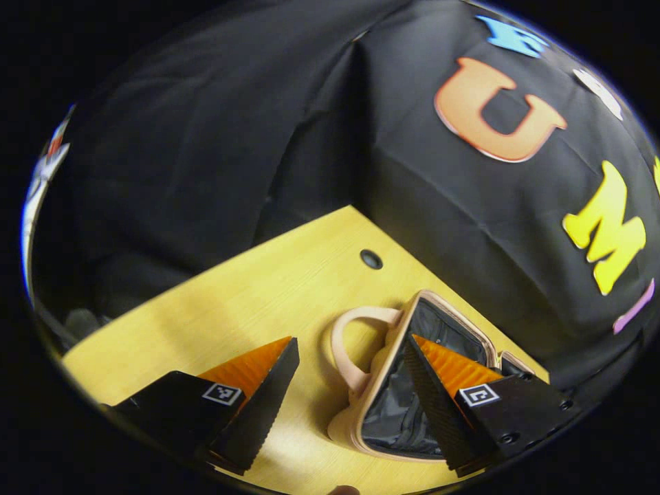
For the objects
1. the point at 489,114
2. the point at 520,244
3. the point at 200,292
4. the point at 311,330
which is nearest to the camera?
the point at 200,292

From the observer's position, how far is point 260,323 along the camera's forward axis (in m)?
0.200

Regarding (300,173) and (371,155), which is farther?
(300,173)

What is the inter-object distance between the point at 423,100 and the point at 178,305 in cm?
57.4

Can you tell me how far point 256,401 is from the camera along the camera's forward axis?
6.7cm

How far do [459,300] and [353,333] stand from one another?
1.204 feet

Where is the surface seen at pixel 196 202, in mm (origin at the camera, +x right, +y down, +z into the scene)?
(-331, -124, 454)

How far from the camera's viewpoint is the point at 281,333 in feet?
0.666

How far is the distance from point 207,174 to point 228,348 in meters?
0.432

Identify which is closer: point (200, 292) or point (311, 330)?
point (200, 292)

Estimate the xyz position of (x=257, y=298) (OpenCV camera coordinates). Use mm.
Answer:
(-79, 62, 221)

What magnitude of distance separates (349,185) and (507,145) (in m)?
0.401

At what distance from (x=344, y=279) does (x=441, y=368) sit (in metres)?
0.235

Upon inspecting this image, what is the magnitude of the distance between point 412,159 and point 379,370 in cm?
45.4

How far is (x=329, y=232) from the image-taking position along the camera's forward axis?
1.315 ft

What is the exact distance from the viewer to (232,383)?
7.7 cm

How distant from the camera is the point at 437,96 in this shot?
322 millimetres

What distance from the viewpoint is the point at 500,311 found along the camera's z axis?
43.9 centimetres

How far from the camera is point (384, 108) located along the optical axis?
38.4 cm

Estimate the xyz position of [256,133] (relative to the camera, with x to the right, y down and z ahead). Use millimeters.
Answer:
(-173, -284, 405)

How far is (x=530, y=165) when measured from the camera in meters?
0.283

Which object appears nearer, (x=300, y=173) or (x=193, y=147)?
(x=193, y=147)

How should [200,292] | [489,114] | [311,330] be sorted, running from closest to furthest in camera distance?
[200,292] → [311,330] → [489,114]
